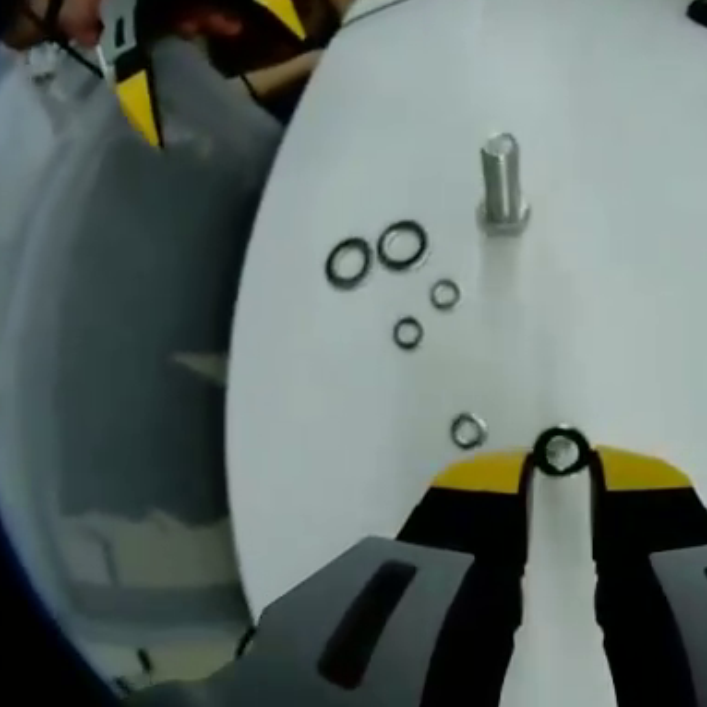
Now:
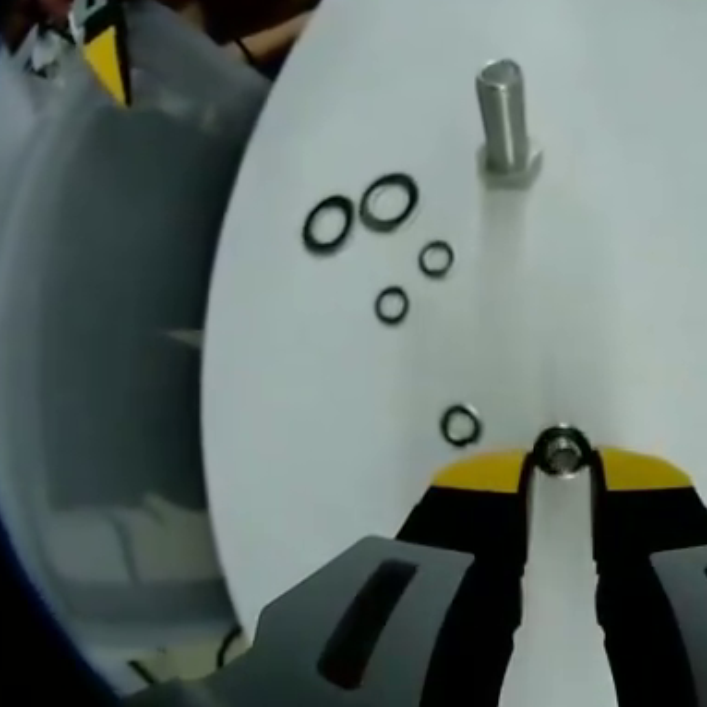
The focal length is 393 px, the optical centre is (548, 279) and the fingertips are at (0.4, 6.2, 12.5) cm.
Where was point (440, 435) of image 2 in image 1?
[449, 440]
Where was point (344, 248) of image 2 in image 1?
[363, 284]
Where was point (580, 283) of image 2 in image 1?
[566, 313]
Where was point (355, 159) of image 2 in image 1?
[367, 203]
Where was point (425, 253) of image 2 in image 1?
[435, 290]
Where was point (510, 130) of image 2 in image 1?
[507, 189]
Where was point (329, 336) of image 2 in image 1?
[351, 359]
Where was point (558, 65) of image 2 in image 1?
[545, 126]
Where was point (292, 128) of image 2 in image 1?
[308, 173]
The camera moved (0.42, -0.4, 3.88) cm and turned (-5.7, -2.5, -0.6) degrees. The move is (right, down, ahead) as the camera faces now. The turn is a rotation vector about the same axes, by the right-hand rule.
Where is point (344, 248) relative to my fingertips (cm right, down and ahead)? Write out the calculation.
In image 1: (363, 284)
Lens distortion: too large to triangulate
Estimated depth ≈ 18.6 cm
Right of the camera ≈ -10.7 cm
Down from the camera ≈ -1.7 cm
Offset = (right, down, depth) - fingertips = (-10.7, -1.7, 18.6) - (0.4, 6.2, 12.5) = (-11.1, -7.9, 6.1) cm
Between the fingers? no
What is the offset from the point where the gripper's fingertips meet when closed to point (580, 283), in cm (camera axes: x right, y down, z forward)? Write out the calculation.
In image 1: (566, 313)
Lens distortion: small
Corrected for the turn = (566, 313) rotated by (5.7, 2.5, 0.6) degrees = (583, 274)
Parallax in y = 274 - 283 = -9 px, too small to triangulate
Estimated depth ≈ 18.0 cm
Right of the camera = (x - centre x) · depth / focal length = (580 - 548) · 18.0 / 393 = 1.5 cm
Down from the camera = (y - centre y) · depth / focal length = (283 - 279) · 18.0 / 393 = 0.2 cm
Offset = (right, down, depth) - fingertips = (1.5, 0.2, 18.0) - (0.4, 6.2, 12.5) = (1.1, -6.0, 5.5) cm
Between the fingers? no
